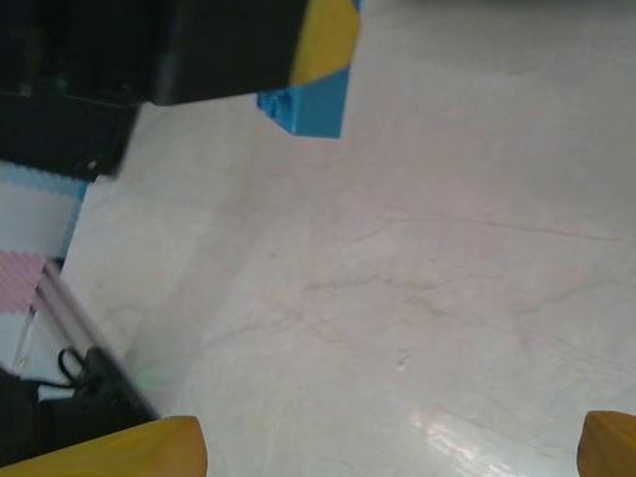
need to line up on the held brick located at (316, 105), how much each way

25 millimetres to the left, 45 millimetres up.

Looking down the gripper's axis, how far ahead of the tips is the held brick located at (316, 105)?

107 millimetres.

